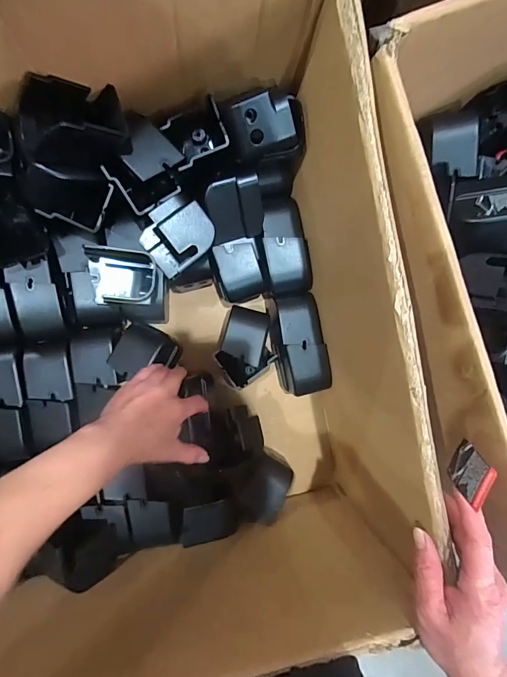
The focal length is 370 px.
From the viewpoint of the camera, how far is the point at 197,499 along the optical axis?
46.9cm

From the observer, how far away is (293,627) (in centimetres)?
32.0

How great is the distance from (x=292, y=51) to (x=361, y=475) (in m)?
0.455

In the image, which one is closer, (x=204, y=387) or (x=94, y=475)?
(x=94, y=475)

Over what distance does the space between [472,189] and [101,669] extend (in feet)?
2.051

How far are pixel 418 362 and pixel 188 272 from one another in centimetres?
29.9

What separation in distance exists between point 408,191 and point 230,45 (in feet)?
0.670

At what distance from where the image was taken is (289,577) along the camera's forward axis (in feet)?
1.235

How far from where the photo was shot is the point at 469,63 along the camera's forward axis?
42.6cm

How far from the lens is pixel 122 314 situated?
459 mm

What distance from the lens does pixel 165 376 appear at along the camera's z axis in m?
0.410

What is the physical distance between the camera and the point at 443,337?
32.1 cm

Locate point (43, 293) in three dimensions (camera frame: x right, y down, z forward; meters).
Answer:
(-0.254, -0.054, 0.445)

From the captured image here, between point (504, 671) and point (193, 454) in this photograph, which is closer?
point (504, 671)

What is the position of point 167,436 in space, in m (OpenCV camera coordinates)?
(-0.085, 0.098, 0.368)

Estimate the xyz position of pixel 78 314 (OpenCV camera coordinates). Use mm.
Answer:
(-214, -29, 452)

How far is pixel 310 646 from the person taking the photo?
0.979 feet

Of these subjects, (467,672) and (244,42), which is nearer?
(467,672)

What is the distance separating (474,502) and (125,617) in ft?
1.137

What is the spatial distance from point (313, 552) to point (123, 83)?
1.711ft

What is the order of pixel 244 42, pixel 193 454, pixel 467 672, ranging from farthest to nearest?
pixel 193 454 > pixel 244 42 > pixel 467 672

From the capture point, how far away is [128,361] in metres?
0.447

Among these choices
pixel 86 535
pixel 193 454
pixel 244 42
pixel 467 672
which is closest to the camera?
pixel 467 672
